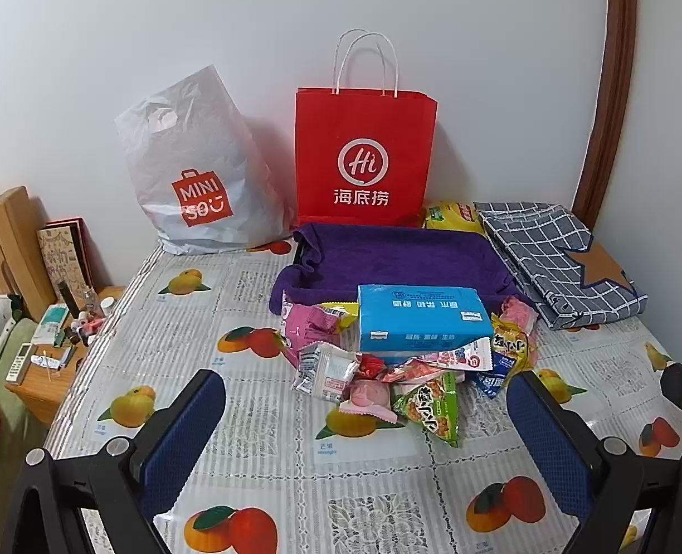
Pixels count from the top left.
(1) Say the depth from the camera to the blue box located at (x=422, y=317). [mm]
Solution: 374
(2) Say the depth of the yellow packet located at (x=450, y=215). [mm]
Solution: 651
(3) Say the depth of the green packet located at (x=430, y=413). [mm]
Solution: 297
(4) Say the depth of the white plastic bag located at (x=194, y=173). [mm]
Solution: 497
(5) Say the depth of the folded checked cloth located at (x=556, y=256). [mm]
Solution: 573
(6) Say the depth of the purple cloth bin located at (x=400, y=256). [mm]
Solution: 589
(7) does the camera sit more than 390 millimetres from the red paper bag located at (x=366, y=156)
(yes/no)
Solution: yes
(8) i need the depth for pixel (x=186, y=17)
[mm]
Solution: 461
